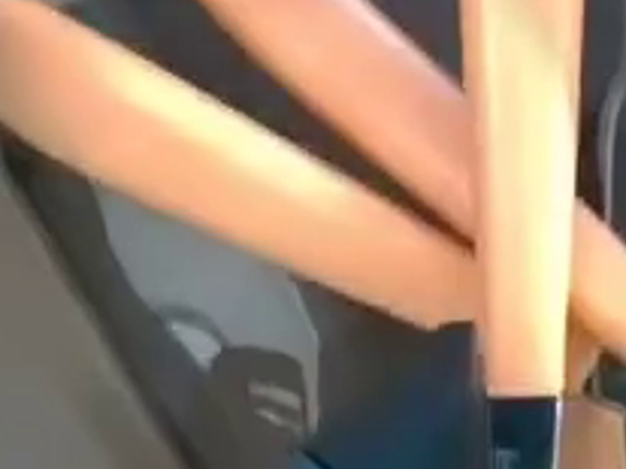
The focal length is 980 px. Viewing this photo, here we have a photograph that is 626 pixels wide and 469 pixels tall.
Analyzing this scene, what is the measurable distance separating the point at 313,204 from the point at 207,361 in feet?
0.15

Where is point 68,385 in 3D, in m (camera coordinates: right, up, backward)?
(-0.039, -0.025, -0.177)

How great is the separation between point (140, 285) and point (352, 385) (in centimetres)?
3.9

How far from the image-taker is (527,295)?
0.12 meters

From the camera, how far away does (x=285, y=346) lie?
172 mm

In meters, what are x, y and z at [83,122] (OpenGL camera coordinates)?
(-0.031, 0.016, -0.150)

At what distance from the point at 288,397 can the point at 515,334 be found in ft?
0.20

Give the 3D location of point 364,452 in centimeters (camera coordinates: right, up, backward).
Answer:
(0.4, -1.6, -7.4)

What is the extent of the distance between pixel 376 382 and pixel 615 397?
5.0cm

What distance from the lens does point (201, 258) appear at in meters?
0.17

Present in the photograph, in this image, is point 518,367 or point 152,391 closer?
point 518,367

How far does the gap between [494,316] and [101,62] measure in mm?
68

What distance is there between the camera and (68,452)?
0.579 ft

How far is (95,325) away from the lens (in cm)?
17.7

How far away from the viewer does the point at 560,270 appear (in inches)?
4.75

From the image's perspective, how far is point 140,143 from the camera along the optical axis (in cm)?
14.7

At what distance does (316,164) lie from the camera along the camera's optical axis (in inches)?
5.63

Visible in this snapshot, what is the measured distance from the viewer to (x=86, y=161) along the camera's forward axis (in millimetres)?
152

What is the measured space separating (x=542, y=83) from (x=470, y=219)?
23 millimetres
